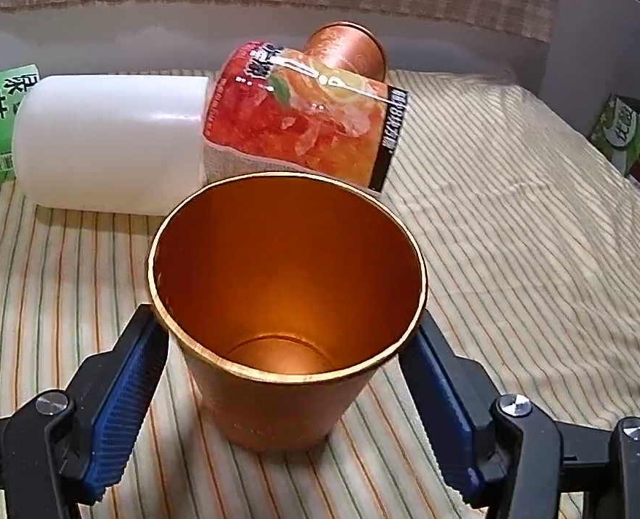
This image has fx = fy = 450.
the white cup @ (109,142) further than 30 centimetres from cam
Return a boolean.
false

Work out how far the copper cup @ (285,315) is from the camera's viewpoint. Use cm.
16.7

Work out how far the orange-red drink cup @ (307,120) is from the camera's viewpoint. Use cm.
20.3

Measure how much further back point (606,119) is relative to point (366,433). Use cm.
52.1

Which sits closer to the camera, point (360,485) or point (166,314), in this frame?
point (166,314)

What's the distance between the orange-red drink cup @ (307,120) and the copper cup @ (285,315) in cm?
9.4

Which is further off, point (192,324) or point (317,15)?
point (317,15)

